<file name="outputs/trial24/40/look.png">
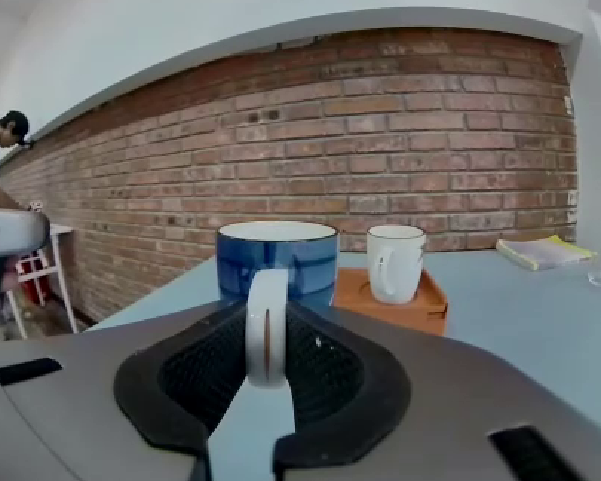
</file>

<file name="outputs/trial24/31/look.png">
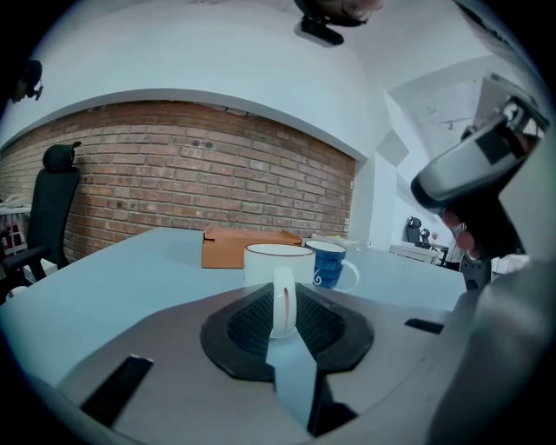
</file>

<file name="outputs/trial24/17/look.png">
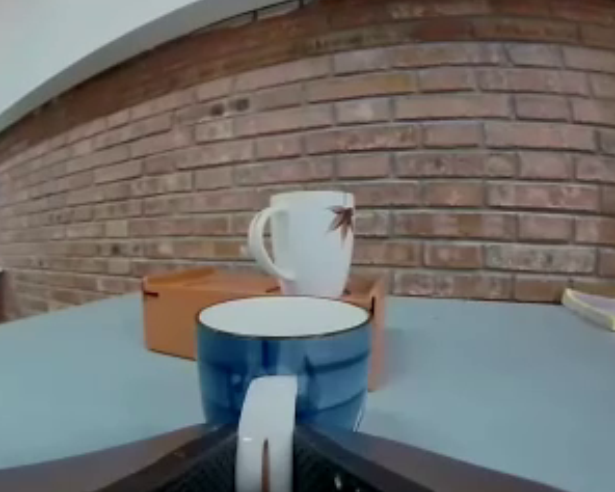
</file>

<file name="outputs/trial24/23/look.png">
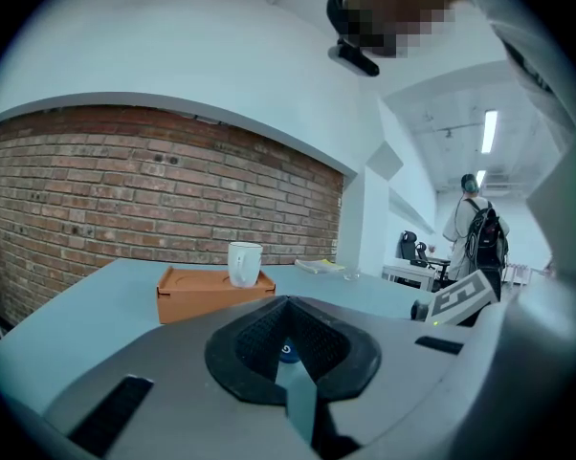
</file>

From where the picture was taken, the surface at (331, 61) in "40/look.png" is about 21.3 in away.
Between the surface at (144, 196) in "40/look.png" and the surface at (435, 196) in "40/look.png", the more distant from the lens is the surface at (144, 196) in "40/look.png".
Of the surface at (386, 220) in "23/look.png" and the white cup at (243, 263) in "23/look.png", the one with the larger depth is the surface at (386, 220) in "23/look.png".
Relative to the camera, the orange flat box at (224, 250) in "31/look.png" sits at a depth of 10.5 in.
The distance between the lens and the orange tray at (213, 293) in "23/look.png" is 9.5 in.
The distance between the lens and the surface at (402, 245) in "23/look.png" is 67.8 in.
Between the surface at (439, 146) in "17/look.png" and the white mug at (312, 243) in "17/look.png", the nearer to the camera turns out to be the white mug at (312, 243) in "17/look.png".
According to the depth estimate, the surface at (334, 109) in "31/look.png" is 26.4 in from the camera.
